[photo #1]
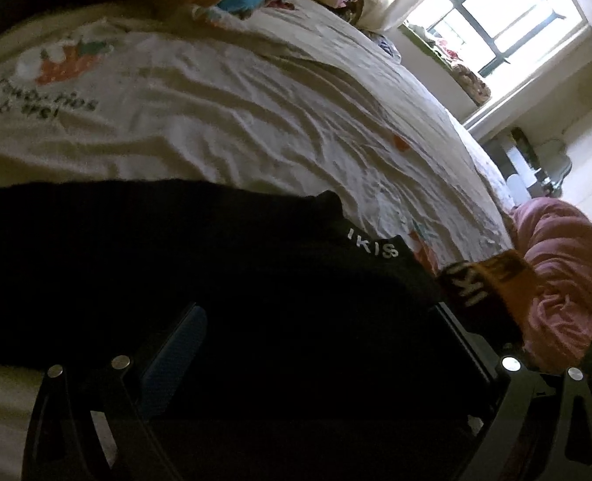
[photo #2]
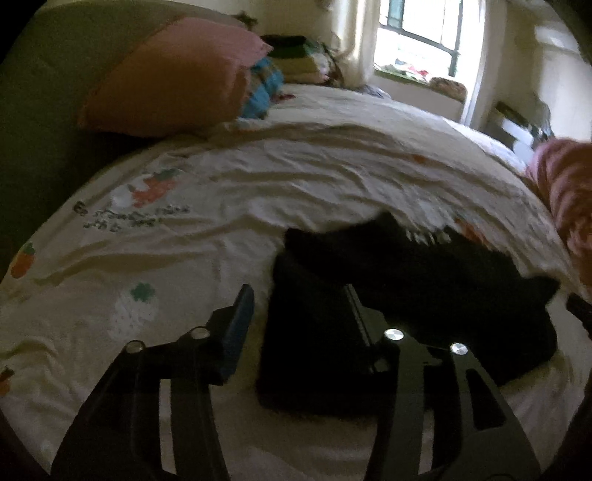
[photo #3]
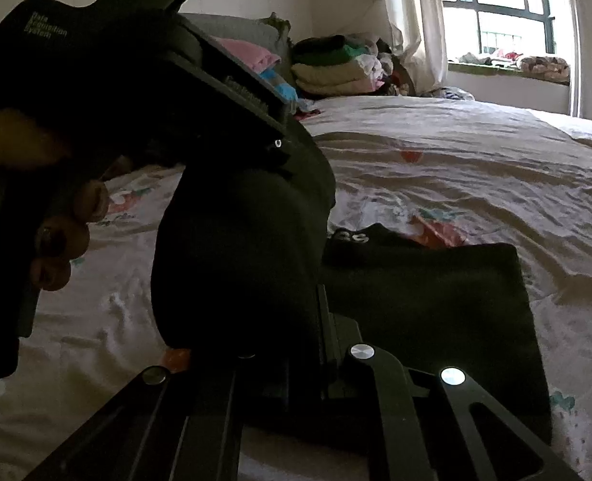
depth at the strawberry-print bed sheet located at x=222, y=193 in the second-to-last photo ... 33.9 cm
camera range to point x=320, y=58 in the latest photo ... 155.4 cm
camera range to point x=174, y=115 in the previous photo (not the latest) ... 42.1 cm
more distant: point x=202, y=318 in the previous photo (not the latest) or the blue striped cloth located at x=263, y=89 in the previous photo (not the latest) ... the blue striped cloth located at x=263, y=89 in the previous photo (not the latest)
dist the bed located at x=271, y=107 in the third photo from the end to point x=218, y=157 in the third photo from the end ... 13.5 cm
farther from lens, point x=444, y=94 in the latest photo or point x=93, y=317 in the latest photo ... point x=444, y=94 in the latest photo
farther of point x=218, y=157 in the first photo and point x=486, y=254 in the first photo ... point x=486, y=254 in the first photo
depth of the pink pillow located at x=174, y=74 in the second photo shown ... 37.8 cm
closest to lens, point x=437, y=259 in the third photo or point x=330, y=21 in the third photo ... point x=437, y=259 in the third photo
